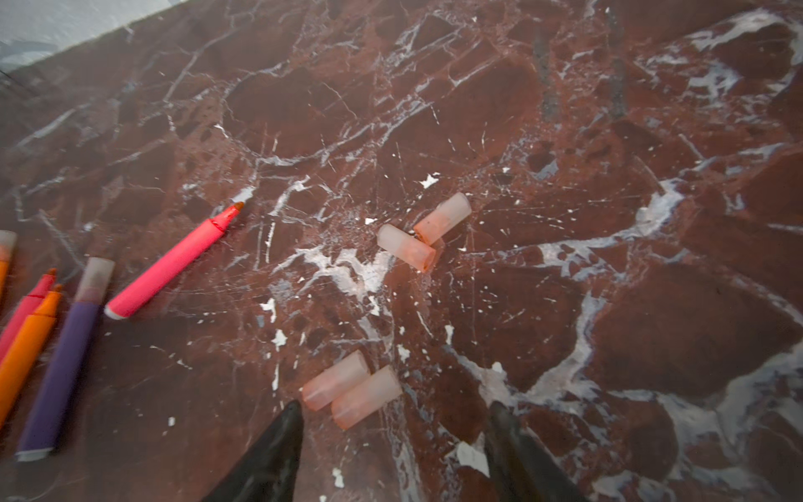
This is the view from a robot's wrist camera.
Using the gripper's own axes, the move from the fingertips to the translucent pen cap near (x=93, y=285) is 24 cm to the left, 4 cm down and 14 cm forward.
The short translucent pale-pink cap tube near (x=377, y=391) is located 5 cm from the end effector's fingertips.
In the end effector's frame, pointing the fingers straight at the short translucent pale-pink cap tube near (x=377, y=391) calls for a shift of 1 cm to the left and 4 cm down.
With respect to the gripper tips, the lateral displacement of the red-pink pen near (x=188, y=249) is 15 cm to the left.
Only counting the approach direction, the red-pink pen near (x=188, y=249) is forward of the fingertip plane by 13 cm.
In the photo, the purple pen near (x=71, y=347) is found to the left of the gripper.
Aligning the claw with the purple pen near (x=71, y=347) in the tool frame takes 23 cm to the left and 6 cm down.
